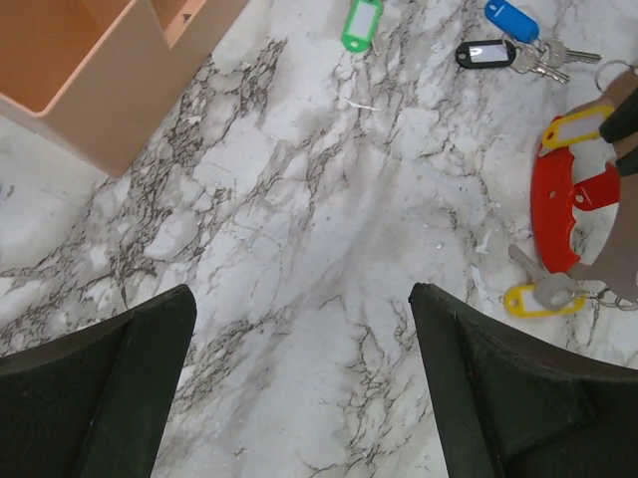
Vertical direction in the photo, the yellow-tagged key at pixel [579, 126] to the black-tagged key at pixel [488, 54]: up.
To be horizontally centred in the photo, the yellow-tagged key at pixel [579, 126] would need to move left.
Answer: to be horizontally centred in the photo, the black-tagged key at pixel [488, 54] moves left.
